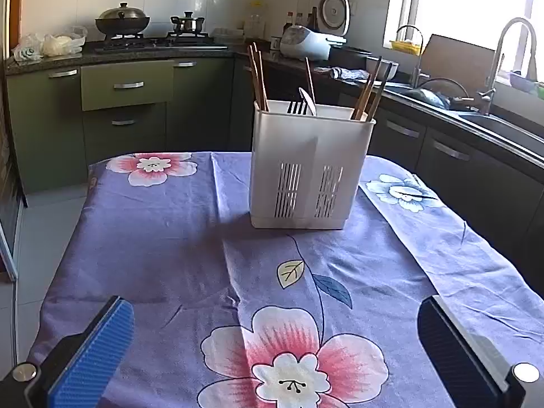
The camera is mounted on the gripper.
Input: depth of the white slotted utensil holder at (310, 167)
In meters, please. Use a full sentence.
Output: From the viewpoint of this photo, the white slotted utensil holder at (310, 167) is 0.418 meters away.
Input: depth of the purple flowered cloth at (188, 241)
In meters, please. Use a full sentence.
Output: From the viewpoint of this photo, the purple flowered cloth at (188, 241) is 0.415 meters away.
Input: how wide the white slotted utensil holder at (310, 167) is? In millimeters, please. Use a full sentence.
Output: To fit around the white slotted utensil holder at (310, 167), the fingers should spread 139 millimeters.
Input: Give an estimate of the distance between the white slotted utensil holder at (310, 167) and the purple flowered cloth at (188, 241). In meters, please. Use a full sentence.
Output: The Euclidean distance from the white slotted utensil holder at (310, 167) to the purple flowered cloth at (188, 241) measures 0.173 meters.
